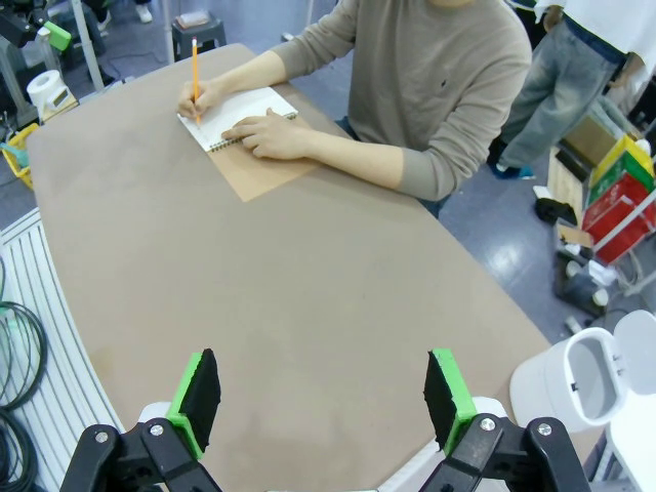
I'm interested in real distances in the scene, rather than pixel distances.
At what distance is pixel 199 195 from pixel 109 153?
0.232 m

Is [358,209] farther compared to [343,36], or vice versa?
[343,36]

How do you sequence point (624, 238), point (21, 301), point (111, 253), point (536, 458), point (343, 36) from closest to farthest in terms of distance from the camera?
point (536, 458) < point (111, 253) < point (21, 301) < point (343, 36) < point (624, 238)

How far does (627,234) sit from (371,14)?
191.2cm

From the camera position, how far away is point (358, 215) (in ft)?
2.040

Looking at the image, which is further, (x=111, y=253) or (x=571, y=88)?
(x=571, y=88)

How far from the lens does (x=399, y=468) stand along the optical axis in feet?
1.411

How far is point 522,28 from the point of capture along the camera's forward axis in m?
0.532

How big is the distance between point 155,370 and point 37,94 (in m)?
1.789

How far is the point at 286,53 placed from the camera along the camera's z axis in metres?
0.742

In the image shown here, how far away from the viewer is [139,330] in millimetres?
474

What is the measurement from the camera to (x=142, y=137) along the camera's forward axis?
65.1cm

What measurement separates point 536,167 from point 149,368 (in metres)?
2.484

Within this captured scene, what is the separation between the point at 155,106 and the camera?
700mm

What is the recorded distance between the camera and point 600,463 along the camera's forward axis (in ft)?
3.948

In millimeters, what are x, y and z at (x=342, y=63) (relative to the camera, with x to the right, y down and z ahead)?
(95, -1328, 2354)

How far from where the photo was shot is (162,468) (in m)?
0.076

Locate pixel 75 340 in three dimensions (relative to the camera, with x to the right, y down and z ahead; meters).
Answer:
(-0.478, 0.162, 0.576)

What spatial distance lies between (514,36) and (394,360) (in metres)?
0.582

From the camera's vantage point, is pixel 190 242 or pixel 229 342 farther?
pixel 190 242

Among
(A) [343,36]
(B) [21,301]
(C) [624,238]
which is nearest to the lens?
(B) [21,301]

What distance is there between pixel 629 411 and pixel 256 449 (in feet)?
1.733

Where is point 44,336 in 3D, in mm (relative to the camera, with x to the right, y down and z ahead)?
(-554, 159, 564)
